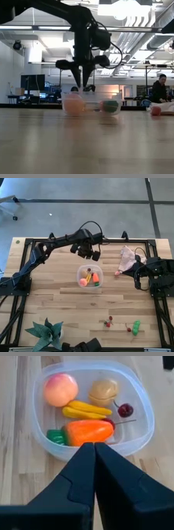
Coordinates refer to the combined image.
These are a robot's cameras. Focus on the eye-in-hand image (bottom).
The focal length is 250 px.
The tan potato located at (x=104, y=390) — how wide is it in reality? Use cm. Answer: 4.1 centimeters
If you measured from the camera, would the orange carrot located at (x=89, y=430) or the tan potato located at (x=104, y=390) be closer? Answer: the orange carrot
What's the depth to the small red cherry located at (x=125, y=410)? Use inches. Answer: 15.2 inches
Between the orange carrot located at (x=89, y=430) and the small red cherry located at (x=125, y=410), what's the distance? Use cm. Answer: 8.1 centimeters
